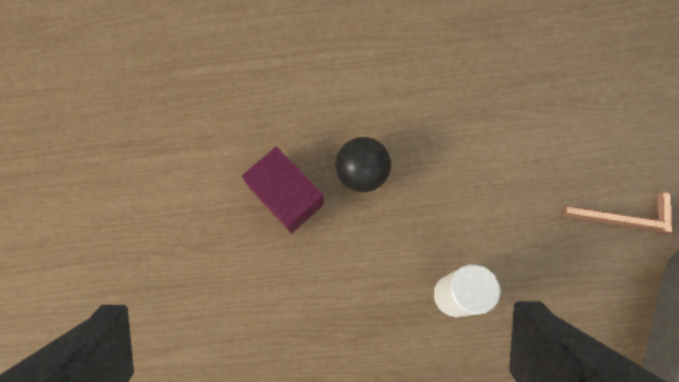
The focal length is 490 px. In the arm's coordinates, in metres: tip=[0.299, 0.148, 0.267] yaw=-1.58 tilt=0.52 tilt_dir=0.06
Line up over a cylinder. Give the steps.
Cylinder: pixel (466, 292)
Spot straight below the gripper: (332, 334)
Gap right in the picture ≈ 0.080 m
Gap up in the picture ≈ 0.024 m
Picture right, in the arm's axes = (cos(yaw), sin(yaw)) = (cos(-1.58), sin(-1.58)) = (-0.009, -1.000)
Picture up, in the arm's axes = (-sin(yaw), cos(yaw)) = (1.000, -0.009)
Move = gap right × picture right + gap up × picture up = 0.080 × (-0.009, -1.000) + 0.024 × (1.000, -0.009) = (0.023, -0.080) m
Target = tip + move = (0.299, 0.148) + (0.023, -0.080) = (0.322, 0.068) m
Length of the move = √(0.023² + (-0.080)²) = 0.083 m
Already lined up (within 0.02 m)? 0.083 ≥ 0.02, so no
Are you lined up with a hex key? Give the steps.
Hex key: pixel (628, 220)
Spot straight below the gripper: (332, 334)
Gap right in the picture ≈ 0.206 m
Gap up in the picture ≈ 0.075 m
Picture right, in the arm's axes = (cos(yaw), sin(yaw)) = (cos(-1.58), sin(-1.58)) = (-0.009, -1.000)
Picture up, in the arm's axes = (-sin(yaw), cos(yaw)) = (1.000, -0.009)
Move = gap right × picture right + gap up × picture up = 0.206 × (-0.009, -1.000) + 0.075 × (1.000, -0.009) = (0.073, -0.207) m
Target = tip + move = (0.299, 0.148) + (0.073, -0.207) = (0.372, -0.059) m
Length of the move = √(0.073² + (-0.207)²) = 0.219 m
Lined up (within 0.02 m)? 0.219 ≥ 0.02, so no
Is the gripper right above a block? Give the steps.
Block: pixel (283, 190)
Spot straight below the gripper: (332, 334)
Gap right in the picture ≈ -0.032 m
Gap up in the picture ≈ 0.096 m
Picture right, in the arm's axes = (cos(yaw), sin(yaw)) = (cos(-1.58), sin(-1.58)) = (-0.009, -1.000)
Picture up, in the arm's axes = (-sin(yaw), cos(yaw)) = (1.000, -0.009)
Move = gap right × picture right + gap up × picture up = -0.032 × (-0.009, -1.000) + 0.096 × (1.000, -0.009) = (0.096, 0.031) m
Target = tip + move = (0.299, 0.148) + (0.096, 0.031) = (0.395, 0.179) m
Length of the move = √(0.096² + 0.031²) = 0.101 m
Lined up (within 0.02 m)? 0.101 ≥ 0.02, so no
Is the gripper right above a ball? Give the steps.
Ball: pixel (363, 164)
Spot straight below the gripper: (332, 334)
Gap right in the picture ≈ 0.024 m
Gap up in the picture ≈ 0.110 m
Picture right, in the arm's axes = (cos(yaw), sin(yaw)) = (cos(-1.58), sin(-1.58)) = (-0.009, -1.000)
Picture up, in the arm's axes = (-sin(yaw), cos(yaw)) = (1.000, -0.009)
Move = gap right × picture right + gap up × picture up = 0.024 × (-0.009, -1.000) + 0.110 × (1.000, -0.009) = (0.110, -0.025) m
Target = tip + move = (0.299, 0.148) + (0.110, -0.025) = (0.409, 0.123) m
Length of the move = √(0.110² + (-0.025)²) = 0.113 m
Lined up (within 0.02 m)? 0.113 ≥ 0.02, so no
